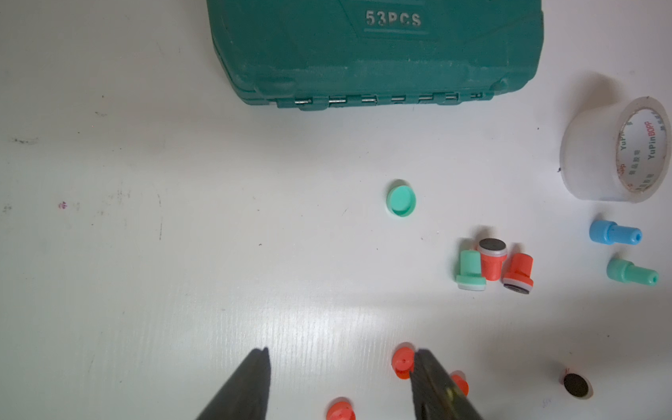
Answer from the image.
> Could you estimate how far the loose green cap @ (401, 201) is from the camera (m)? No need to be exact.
0.24 m.
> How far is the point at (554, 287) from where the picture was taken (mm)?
305 mm.
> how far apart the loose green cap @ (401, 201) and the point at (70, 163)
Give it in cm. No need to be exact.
24 cm.
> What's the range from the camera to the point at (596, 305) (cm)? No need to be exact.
33 cm.
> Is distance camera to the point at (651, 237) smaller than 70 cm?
Yes.
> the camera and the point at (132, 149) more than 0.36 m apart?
No.
